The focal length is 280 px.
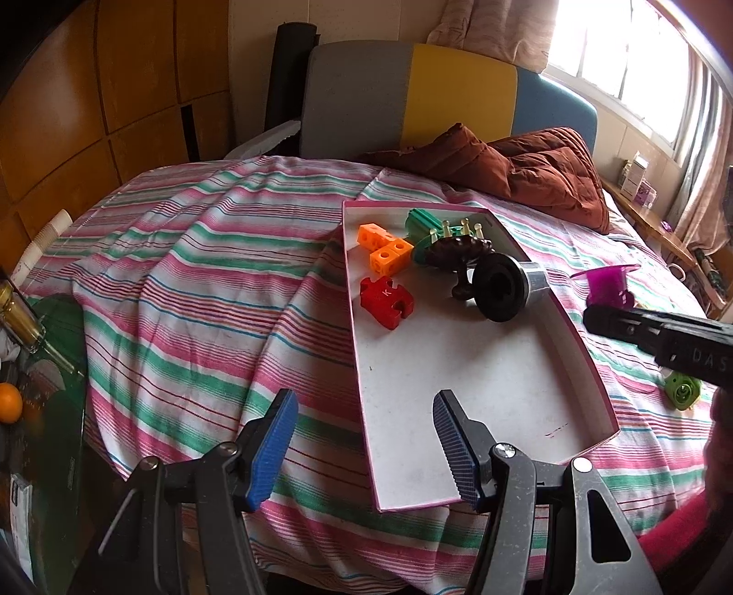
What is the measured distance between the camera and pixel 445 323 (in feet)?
0.73

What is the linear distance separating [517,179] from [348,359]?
1.407ft

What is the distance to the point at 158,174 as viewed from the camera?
0.48 metres

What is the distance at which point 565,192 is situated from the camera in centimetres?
37.6

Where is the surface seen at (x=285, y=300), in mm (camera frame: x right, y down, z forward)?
(-68, -17, 234)

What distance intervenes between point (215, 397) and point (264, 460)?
12.3cm

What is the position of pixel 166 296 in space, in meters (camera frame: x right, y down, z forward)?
(-0.198, -0.024, 0.231)

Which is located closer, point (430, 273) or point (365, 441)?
point (365, 441)

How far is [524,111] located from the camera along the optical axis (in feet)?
2.08

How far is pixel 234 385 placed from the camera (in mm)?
180

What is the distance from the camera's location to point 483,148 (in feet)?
1.19

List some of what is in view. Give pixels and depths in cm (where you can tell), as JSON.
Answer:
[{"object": "black-and-grey cylinder", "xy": [506, 285], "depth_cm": 20.6}, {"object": "green toothed toy", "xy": [423, 224], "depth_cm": 26.1}, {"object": "cluttered green-topped side table", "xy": [55, 347]}, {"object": "bright curtained window", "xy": [618, 50]}, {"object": "brass-coloured bottle", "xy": [20, 315]}, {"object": "pink-rimmed tray", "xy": [591, 366], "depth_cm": 16.7}]

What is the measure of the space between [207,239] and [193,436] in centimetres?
24.2

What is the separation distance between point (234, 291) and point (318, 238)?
10.9cm

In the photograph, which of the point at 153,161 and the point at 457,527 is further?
the point at 153,161

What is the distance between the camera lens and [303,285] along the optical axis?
0.23m

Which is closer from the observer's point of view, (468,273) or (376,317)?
(376,317)

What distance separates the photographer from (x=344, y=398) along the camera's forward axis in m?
0.18
